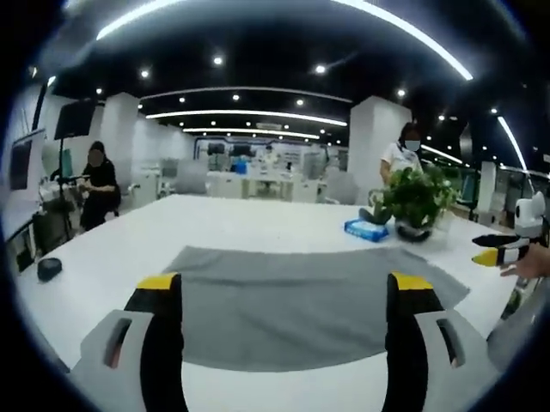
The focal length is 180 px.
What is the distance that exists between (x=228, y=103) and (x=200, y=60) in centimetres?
212.3

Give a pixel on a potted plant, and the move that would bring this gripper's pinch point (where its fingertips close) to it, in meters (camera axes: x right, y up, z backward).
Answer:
(418, 199), offset (0.503, 0.051, -0.413)

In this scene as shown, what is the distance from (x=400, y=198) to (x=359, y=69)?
315.7cm

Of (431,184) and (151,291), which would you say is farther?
(431,184)

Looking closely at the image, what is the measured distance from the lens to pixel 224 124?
5.295 m

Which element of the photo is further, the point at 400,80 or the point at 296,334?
the point at 400,80

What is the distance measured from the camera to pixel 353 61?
2269 millimetres

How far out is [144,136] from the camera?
3.873m

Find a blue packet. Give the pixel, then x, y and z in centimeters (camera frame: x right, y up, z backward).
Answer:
(367, 229), at (31.8, -11.2, -62.4)

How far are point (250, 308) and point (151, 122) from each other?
5.990 m

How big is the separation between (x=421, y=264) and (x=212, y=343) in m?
0.568

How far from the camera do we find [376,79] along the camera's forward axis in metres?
2.615

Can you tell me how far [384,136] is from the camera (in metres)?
3.068

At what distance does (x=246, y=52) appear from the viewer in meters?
2.270

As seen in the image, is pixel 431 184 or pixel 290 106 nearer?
pixel 431 184

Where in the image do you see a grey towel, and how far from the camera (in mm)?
[314,300], 298 mm

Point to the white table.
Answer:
(232,225)

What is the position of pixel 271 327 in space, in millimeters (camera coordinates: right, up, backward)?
(-17, -196, -229)

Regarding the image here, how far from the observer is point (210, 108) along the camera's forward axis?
15.014ft

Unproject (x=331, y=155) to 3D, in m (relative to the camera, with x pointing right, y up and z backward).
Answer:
(1.559, 1.395, -5.550)

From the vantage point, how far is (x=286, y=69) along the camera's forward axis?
280.1cm
